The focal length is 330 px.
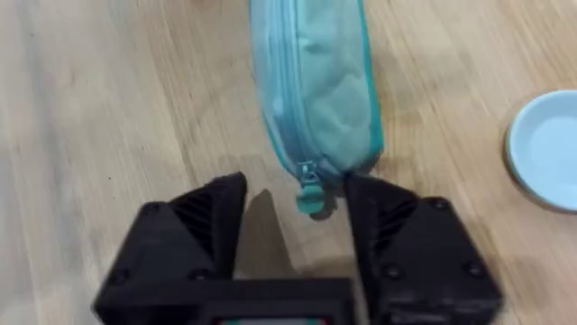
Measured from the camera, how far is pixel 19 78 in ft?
0.978

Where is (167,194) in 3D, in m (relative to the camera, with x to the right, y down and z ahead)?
(-0.098, 0.029, 0.259)

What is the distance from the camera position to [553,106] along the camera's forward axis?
8.71 inches

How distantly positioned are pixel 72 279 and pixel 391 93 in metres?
0.286

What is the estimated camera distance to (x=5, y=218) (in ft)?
0.900

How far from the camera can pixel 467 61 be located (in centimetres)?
24.6

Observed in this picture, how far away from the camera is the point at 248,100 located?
10.41 inches

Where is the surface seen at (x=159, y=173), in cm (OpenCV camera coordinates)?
(-10.6, 1.3, 26.3)

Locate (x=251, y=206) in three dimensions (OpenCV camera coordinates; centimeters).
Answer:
(-3.0, 3.6, 24.9)

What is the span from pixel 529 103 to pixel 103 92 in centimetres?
33.0

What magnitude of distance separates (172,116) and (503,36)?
263 millimetres

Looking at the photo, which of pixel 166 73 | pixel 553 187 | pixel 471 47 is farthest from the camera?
pixel 166 73

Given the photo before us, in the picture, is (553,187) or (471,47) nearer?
(553,187)

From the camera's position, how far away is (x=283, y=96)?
0.165m

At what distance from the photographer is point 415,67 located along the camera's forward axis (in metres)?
0.251

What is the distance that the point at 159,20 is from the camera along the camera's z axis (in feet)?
0.950

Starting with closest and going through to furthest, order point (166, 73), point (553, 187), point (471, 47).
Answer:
point (553, 187), point (471, 47), point (166, 73)

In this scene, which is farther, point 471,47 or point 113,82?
point 113,82

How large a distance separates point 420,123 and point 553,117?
0.277 feet

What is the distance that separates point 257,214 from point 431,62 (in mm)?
174

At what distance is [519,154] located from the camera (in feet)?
0.714

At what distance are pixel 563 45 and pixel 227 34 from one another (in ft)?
0.836

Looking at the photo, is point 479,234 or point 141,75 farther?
point 141,75
